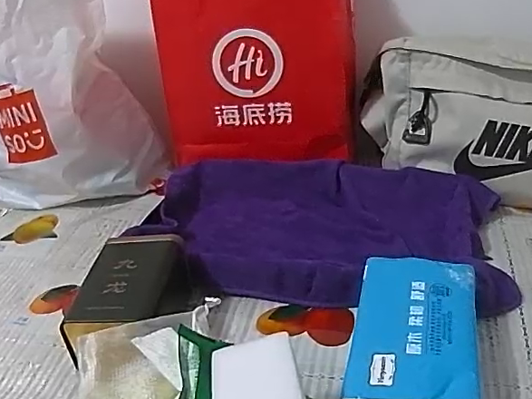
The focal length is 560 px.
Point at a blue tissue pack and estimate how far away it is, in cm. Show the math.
Location: (411, 379)
Opposite edges: (348, 357), (477, 360)
Apparent size = √((477 − 348)² + (360 − 357)²) = 129 px
Physical size ≈ 8.4 cm
Depth = focal length × physical size / apparent size = 560 × 8.4 / 129 = 36.5 cm
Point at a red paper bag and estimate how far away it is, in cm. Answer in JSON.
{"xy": [255, 40], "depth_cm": 59.7}
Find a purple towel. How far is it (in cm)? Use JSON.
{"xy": [290, 232], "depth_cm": 58.9}
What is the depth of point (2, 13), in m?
0.483
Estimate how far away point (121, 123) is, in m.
0.629
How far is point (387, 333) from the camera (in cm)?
38.0
